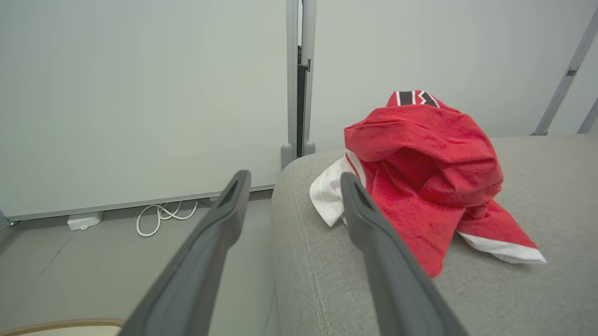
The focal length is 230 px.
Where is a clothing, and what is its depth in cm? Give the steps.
Pixel: (420, 159)
Endpoints: (345, 140), (538, 250)
Size in pixels = sqrt((538 - 345)**2 + (250 - 140)**2) = 222 px
Actual size ~ 22.6 cm
Depth = focal length * actual size / size in pixels = 230 * 22.6 / 222 = 23.4 cm
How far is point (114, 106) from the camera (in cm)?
59.2
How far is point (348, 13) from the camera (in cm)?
59.0
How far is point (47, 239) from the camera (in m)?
0.702
